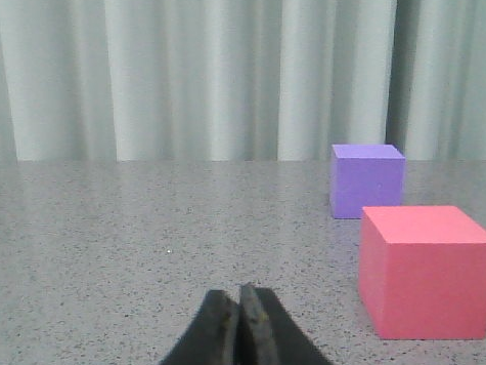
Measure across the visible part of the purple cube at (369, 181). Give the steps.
Physical span: about 6.5 cm
Edge pixels: (330, 181), (403, 181)
Apparent span = 403 - 330 = 73 px
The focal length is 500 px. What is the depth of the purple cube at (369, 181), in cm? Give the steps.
Depth = focal length * physical span / apparent span = 500 * 6.5 / 73 = 44.5 cm
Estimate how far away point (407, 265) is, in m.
0.277
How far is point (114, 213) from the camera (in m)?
0.505
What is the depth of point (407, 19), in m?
0.664
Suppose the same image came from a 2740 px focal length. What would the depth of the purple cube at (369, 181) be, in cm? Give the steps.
Depth = focal length * physical span / apparent span = 2740 * 6.5 / 73 = 244.0 cm
